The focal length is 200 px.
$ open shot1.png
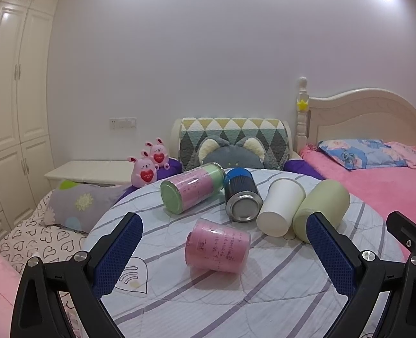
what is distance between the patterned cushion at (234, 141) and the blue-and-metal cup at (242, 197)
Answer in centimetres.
84.4 centimeters.
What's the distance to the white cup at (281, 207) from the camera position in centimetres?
28.0 centimeters.
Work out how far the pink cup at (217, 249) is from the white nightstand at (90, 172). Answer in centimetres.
136.4 centimeters.
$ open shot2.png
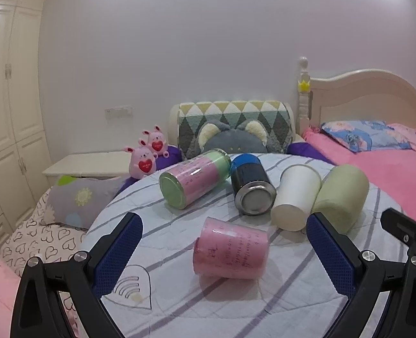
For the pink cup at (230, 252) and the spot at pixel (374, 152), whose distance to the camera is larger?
The spot at pixel (374, 152).
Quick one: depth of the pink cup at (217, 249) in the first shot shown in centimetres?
20.8 centimeters.
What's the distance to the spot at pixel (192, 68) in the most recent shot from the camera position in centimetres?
114.3 centimeters.
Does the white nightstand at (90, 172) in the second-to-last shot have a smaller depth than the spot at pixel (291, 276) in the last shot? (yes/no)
No.
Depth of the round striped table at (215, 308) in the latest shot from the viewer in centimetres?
15.9 centimeters.
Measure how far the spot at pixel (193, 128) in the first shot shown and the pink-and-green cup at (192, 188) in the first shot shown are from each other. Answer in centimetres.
87.7 centimeters.
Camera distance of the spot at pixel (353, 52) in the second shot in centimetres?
96.5 centimeters.
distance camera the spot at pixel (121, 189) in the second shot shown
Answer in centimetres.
69.5 centimeters.
